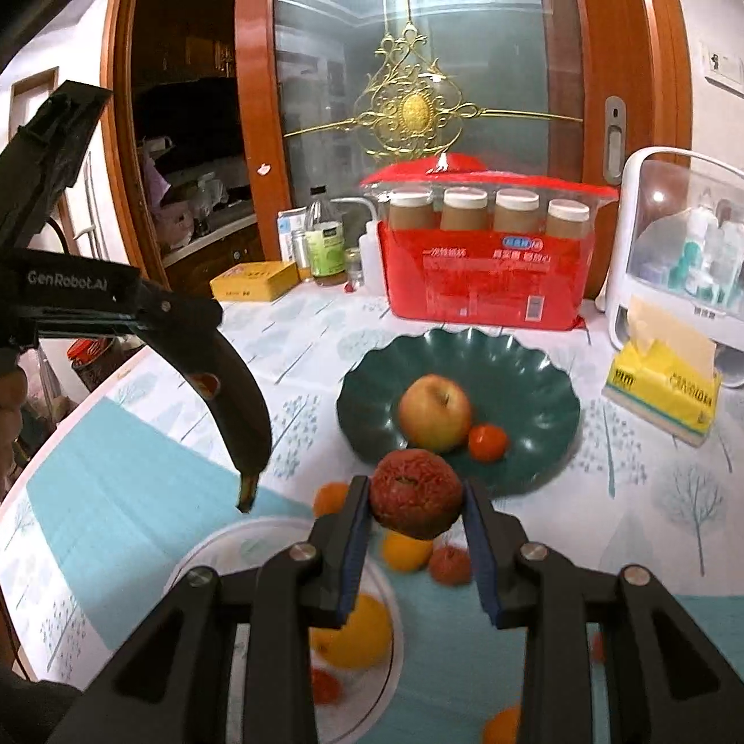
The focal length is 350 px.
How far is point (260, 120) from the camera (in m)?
0.543
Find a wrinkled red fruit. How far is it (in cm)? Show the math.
Position in the image: (416, 491)
Opposite edges: (373, 475), (459, 511)
Span in pixels = √((459 − 373)² + (511 − 475)²) = 93 px
Real span ≈ 3.0 cm
Depth = focal length × real span / span in pixels = 350 × 3.0 / 93 = 11.3 cm
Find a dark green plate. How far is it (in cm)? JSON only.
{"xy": [515, 388], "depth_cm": 37.7}
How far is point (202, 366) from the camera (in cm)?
16.2
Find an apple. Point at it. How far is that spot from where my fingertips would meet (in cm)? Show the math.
Where the fingertips would meet: at (419, 489), depth ≈ 12.9 cm
Apple: at (435, 411), depth ≈ 28.1 cm
Ahead = object depth − fingertip depth = 28.1 − 12.9 = 15.2 cm
Right of the fingertips ≈ 1.5 cm
Down from the fingertips ≈ -2.2 cm
Total distance = √(ahead² + right² + down²) = √(15.2² + 1.5² + (-2.2)²) = 15.4 cm
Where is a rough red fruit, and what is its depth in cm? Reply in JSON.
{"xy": [448, 566], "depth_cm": 21.1}
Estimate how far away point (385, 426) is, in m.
0.343
